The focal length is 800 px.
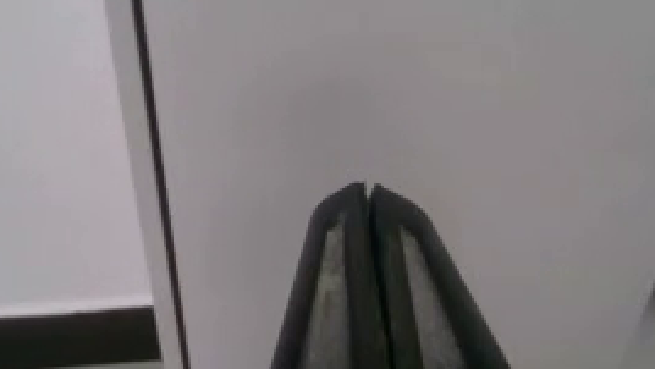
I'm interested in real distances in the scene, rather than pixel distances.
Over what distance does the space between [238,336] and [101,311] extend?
1.305ft

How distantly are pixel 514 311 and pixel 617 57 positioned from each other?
136 mm

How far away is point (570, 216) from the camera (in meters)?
0.357

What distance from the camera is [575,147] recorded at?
33.3 cm

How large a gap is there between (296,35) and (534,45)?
0.288 feet

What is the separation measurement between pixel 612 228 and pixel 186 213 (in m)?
0.191

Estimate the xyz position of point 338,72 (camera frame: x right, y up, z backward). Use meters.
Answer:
(0.004, 0.039, -0.289)

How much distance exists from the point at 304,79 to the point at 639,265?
7.85 inches

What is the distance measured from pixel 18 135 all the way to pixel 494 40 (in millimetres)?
429

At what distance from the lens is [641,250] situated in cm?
38.0

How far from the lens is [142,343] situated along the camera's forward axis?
74.2 centimetres

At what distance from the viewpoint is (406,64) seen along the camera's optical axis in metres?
0.293

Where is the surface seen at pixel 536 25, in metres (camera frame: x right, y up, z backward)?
(0.074, 0.056, -0.294)

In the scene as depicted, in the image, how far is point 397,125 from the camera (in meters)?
0.309

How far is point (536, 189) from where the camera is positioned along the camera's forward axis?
343mm

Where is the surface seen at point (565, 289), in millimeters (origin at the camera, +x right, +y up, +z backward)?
(114, -51, -388)

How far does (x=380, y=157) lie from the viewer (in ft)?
1.036

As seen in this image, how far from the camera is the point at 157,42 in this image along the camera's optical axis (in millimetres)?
268
